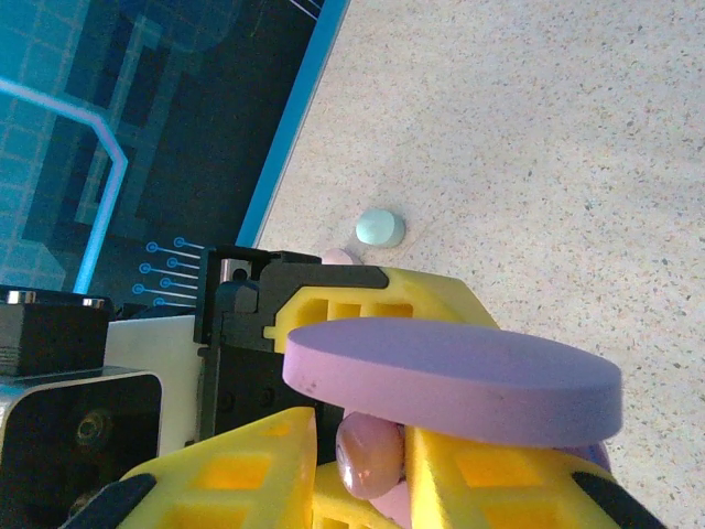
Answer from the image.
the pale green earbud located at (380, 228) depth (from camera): 48.4 cm
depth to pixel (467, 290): 12.4 cm
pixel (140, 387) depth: 10.9 cm
